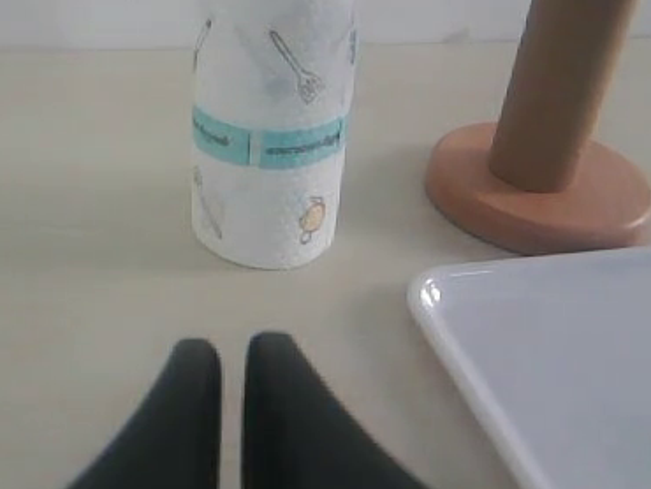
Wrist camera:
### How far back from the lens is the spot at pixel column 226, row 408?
Roughly 36.1 cm.

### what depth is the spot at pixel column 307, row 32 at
Roughly 37.9 cm.

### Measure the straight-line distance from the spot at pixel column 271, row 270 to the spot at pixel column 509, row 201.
Roughly 14.0 cm.

